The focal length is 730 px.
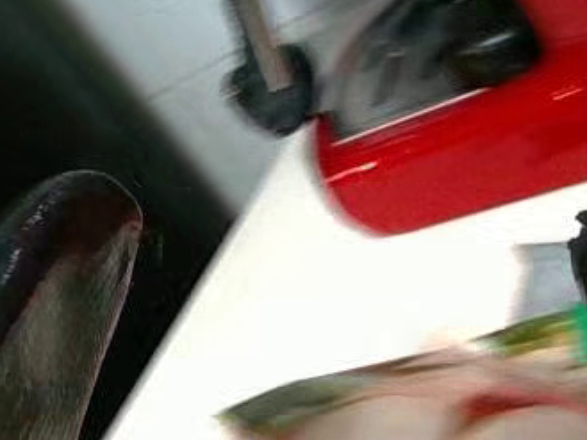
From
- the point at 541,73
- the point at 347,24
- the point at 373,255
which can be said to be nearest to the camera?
the point at 541,73

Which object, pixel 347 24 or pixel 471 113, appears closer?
pixel 471 113

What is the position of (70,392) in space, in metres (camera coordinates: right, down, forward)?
(-0.025, 0.019, 0.084)

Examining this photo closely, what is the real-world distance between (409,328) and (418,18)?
18.7 cm

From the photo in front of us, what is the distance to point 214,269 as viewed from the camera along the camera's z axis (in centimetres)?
39.5

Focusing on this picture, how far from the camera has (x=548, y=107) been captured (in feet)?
0.81

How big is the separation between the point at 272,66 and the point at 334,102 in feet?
0.16

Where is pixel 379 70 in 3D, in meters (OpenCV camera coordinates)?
(0.042, -0.074, 0.352)

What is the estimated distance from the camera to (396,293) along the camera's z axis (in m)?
0.28

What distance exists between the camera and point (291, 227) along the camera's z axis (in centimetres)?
37.9

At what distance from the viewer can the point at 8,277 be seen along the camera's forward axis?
0.230ft

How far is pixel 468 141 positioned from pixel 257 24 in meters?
0.10

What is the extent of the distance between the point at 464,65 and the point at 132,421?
204 mm

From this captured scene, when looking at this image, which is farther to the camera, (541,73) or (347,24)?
(347,24)

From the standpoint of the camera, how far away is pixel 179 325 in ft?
1.21

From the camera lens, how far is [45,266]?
74 mm

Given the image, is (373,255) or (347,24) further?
(347,24)

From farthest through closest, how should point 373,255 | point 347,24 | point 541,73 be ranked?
point 347,24, point 373,255, point 541,73

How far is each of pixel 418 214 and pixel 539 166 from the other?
5.5 centimetres

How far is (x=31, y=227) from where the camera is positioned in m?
0.08

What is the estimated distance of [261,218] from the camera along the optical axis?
0.41 metres

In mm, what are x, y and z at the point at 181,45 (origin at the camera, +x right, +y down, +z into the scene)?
(-90, -139, 562)

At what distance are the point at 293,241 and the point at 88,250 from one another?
280 mm
